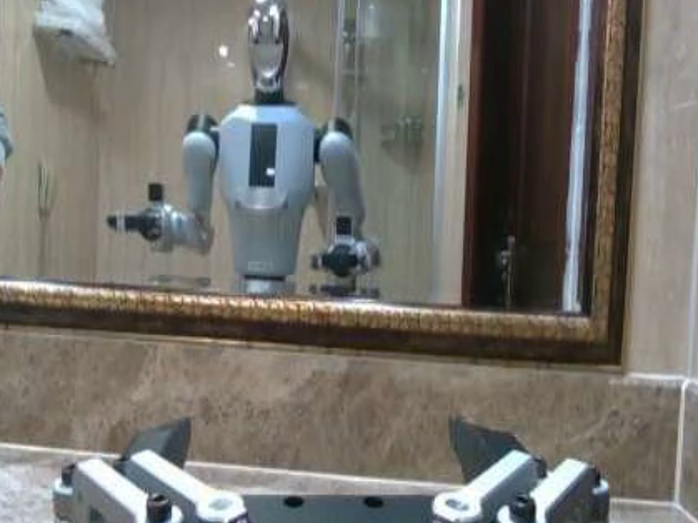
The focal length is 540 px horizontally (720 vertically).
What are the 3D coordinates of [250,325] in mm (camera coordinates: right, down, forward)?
(-135, 65, 722)

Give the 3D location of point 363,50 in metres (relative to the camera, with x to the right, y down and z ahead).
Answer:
(0.062, -0.748, 2.572)

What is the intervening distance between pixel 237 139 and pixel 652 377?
43.94 inches

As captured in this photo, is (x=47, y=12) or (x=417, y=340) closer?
(x=417, y=340)

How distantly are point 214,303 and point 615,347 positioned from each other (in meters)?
0.529

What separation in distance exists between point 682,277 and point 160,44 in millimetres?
2479

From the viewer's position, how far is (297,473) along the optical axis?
717 mm

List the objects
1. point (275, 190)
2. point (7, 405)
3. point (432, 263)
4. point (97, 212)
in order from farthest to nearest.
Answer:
point (97, 212) > point (432, 263) > point (275, 190) > point (7, 405)

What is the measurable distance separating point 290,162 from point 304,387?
865 mm

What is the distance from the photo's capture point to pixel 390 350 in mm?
734

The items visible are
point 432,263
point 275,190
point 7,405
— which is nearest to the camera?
point 7,405

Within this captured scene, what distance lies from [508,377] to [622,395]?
146mm

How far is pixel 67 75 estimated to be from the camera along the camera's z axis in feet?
8.210

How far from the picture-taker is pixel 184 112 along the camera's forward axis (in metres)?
2.432

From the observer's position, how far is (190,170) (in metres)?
1.381

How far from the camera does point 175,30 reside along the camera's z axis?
263.1cm

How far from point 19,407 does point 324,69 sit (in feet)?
6.896

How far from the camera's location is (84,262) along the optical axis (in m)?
2.439

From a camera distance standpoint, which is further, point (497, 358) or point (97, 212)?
point (97, 212)

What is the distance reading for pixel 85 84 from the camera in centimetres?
265.7

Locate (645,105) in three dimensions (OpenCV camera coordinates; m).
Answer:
(0.396, -0.158, 0.770)

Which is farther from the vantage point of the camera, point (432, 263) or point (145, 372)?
point (432, 263)

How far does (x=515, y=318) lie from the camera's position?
2.388 ft
